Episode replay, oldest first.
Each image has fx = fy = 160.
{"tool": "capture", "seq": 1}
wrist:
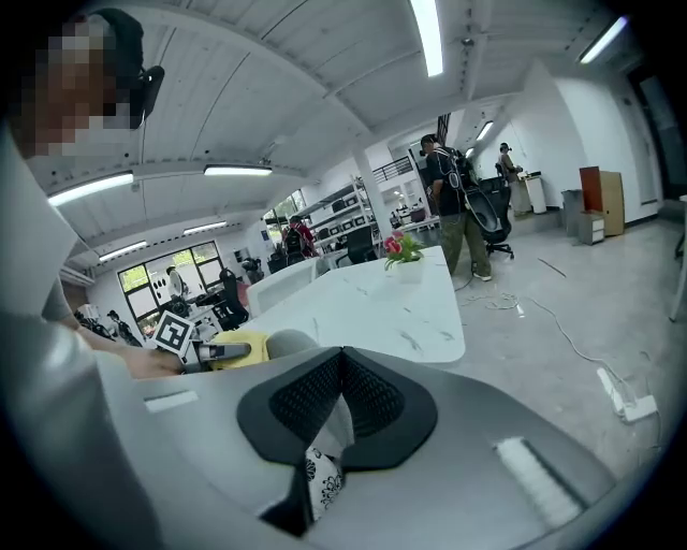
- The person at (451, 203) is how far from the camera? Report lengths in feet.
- 4.9 ft
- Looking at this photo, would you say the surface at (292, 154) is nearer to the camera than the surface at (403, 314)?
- nope
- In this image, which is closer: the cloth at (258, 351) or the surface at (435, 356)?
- the surface at (435, 356)
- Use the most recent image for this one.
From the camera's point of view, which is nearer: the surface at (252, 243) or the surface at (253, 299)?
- the surface at (253, 299)
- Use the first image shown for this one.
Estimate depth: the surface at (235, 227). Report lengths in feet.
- 16.3 ft
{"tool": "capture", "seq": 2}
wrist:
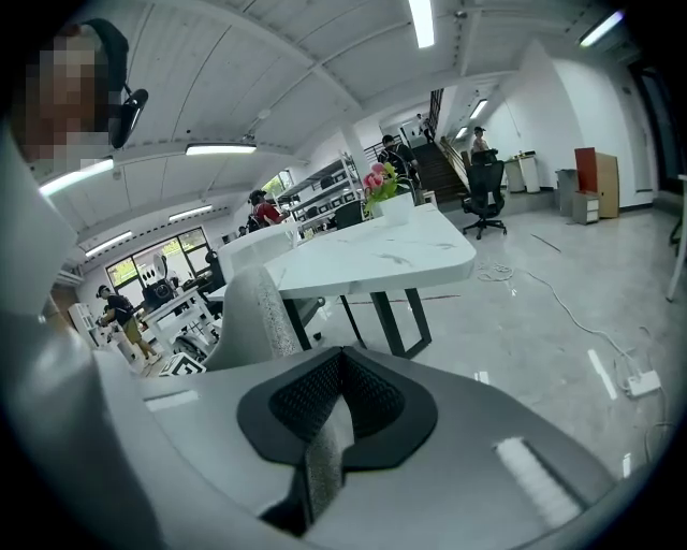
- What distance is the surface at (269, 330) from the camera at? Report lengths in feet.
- 0.4 ft
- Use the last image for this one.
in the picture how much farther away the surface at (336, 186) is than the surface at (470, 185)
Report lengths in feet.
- 4.2 ft
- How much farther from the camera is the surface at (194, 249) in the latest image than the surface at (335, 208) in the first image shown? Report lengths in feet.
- 3.3 ft
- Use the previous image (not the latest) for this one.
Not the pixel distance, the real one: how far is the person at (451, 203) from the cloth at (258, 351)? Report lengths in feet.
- 6.5 ft
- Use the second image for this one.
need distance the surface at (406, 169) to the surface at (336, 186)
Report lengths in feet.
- 4.7 ft
